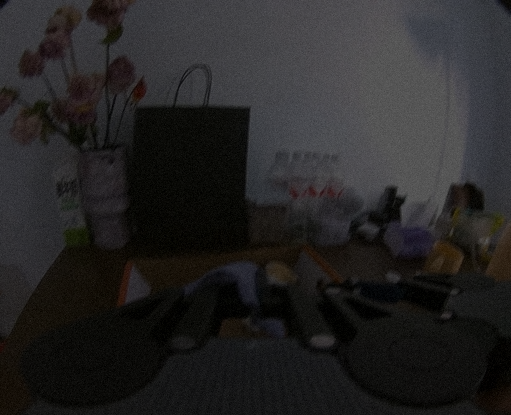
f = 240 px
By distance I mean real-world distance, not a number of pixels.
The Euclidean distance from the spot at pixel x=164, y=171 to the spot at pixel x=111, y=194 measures 5.3 in.
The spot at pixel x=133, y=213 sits 21.7 in from the camera.
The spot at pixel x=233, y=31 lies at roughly 19.1 in from the camera.
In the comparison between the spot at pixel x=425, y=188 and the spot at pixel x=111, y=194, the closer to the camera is the spot at pixel x=111, y=194.
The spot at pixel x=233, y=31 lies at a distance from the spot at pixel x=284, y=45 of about 5.6 in.
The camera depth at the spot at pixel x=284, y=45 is 20.7 in.
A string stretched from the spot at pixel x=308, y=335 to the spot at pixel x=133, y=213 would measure 23.1 in.
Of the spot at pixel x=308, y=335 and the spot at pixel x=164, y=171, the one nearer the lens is the spot at pixel x=308, y=335.
